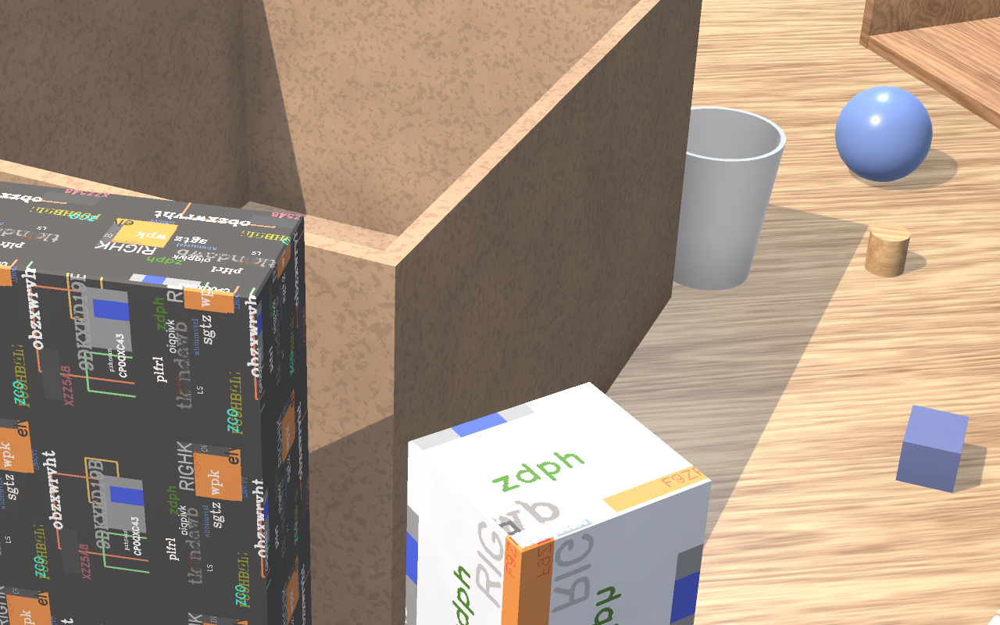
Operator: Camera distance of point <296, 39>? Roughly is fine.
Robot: I'd estimate 108 centimetres.
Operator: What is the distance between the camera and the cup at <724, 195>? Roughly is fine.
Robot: Approximately 104 centimetres.
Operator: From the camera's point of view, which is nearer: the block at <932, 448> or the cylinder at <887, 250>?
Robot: That's the block.
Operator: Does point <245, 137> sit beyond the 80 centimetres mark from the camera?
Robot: Yep.
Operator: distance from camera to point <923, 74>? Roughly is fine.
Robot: 138 centimetres or so.
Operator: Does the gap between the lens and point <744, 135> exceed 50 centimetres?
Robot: Yep.
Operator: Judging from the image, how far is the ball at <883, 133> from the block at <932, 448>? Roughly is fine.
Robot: Looks like 35 centimetres.
